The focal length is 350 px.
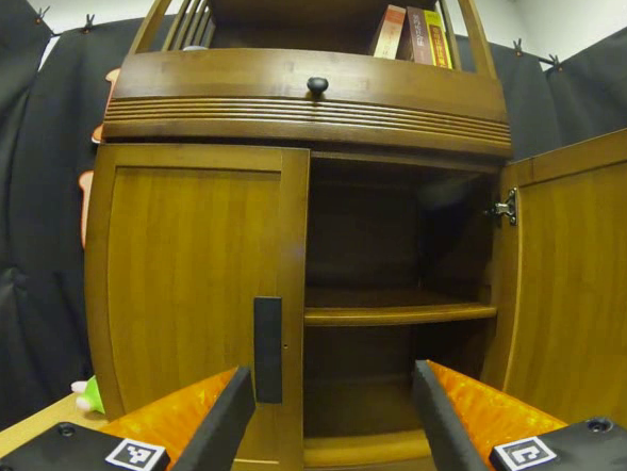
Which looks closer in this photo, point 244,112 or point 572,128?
point 244,112

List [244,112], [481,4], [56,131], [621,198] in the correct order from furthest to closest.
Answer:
[481,4]
[56,131]
[244,112]
[621,198]

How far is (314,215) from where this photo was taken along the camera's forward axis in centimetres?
75.0

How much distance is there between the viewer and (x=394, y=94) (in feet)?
1.415

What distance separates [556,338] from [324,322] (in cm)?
28.5

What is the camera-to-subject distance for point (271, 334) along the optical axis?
374 millimetres

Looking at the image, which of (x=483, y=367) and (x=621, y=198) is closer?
(x=621, y=198)

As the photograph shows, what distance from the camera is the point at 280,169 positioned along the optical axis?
41.5 cm

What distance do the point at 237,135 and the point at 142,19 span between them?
108.7cm

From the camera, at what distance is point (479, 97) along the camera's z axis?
438mm

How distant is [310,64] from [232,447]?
19.40 inches

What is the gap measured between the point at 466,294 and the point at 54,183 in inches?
47.17

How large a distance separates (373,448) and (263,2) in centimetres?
116.3

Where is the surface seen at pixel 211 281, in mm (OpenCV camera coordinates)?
(-126, 66, 404)

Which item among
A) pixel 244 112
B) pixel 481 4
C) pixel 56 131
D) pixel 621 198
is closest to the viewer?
pixel 621 198

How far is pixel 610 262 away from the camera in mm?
231

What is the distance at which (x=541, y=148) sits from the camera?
1044 millimetres

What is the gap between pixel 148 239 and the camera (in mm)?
396

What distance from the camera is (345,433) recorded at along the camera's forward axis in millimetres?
490

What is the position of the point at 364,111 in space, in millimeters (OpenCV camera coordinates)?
(68, -188, 425)

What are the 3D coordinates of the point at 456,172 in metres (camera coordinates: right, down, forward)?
(0.209, -0.104, 0.460)

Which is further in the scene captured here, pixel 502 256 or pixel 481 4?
pixel 481 4

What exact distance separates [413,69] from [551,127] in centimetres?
103.0
